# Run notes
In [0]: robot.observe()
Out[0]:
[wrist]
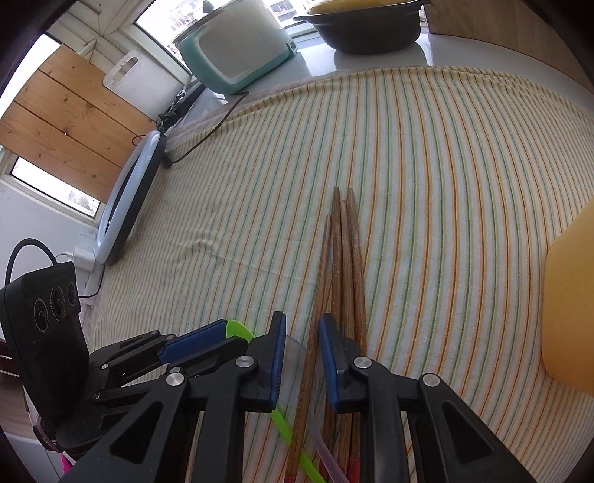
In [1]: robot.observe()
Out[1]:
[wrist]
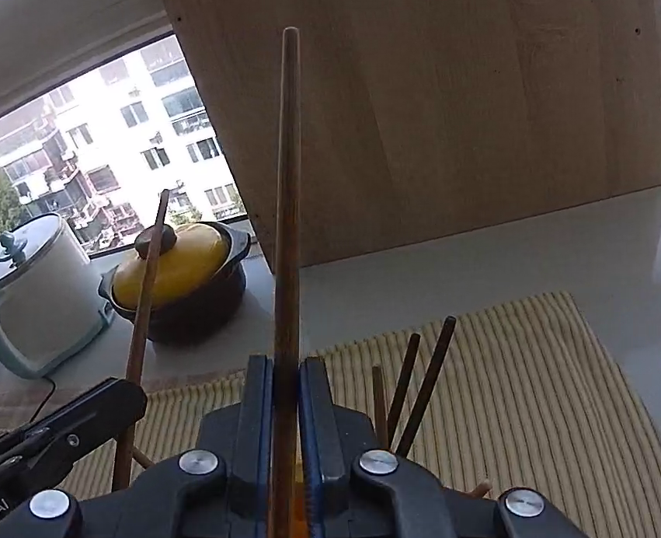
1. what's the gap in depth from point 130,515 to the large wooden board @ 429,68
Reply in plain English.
Along the optical axis, the large wooden board @ 429,68 lies beyond point 130,515 by 39.2 cm.
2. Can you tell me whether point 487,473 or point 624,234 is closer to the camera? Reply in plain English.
Of point 487,473 and point 624,234, nearest the camera position is point 487,473.
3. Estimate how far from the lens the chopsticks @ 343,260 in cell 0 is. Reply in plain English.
As far as I can tell, the chopsticks @ 343,260 in cell 0 is 13.6 cm from the camera.
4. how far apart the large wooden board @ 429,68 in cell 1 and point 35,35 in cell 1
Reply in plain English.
Between the large wooden board @ 429,68 in cell 1 and point 35,35 in cell 1, the distance is 46.1 cm.
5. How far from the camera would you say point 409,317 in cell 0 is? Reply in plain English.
The camera is separated from point 409,317 in cell 0 by 11.2 cm.
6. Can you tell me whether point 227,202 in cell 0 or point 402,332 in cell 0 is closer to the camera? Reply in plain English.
Of the two, point 227,202 in cell 0 and point 402,332 in cell 0, the one nearest the camera is point 402,332 in cell 0.
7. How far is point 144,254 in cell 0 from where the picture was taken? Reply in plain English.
As far as I can tell, point 144,254 in cell 0 is 24.8 cm from the camera.
